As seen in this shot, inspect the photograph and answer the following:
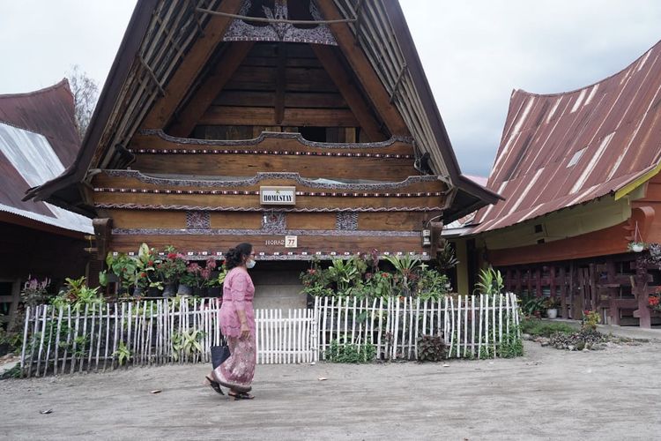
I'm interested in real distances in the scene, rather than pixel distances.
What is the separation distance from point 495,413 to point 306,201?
20.0ft

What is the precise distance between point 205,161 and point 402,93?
3939 mm

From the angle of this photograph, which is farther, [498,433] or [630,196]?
[630,196]

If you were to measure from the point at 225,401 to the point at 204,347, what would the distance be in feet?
8.98

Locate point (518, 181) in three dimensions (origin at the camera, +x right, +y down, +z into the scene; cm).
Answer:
(556, -116, 1712)

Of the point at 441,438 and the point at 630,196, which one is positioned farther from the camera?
the point at 630,196

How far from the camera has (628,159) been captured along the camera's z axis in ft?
37.7

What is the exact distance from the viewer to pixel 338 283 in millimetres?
9406

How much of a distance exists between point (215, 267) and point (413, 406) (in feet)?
19.0

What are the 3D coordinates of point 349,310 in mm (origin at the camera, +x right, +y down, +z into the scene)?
(285, 1345, 8711)

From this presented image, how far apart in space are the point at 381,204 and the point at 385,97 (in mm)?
2181

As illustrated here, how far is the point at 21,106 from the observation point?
61.9 feet

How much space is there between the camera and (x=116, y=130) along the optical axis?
398 inches

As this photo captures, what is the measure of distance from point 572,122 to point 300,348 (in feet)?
38.7

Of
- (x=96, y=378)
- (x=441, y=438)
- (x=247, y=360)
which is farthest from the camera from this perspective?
(x=96, y=378)

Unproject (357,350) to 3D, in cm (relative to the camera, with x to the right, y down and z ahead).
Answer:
(40, 192, 854)

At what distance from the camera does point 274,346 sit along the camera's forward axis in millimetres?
8656

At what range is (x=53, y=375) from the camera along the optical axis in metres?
8.10

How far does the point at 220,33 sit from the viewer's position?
1070cm

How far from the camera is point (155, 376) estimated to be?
7758 mm

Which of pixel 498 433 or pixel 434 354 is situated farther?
pixel 434 354

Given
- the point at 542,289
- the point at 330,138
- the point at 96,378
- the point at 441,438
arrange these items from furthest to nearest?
the point at 542,289 → the point at 330,138 → the point at 96,378 → the point at 441,438

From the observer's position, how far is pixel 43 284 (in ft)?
31.3
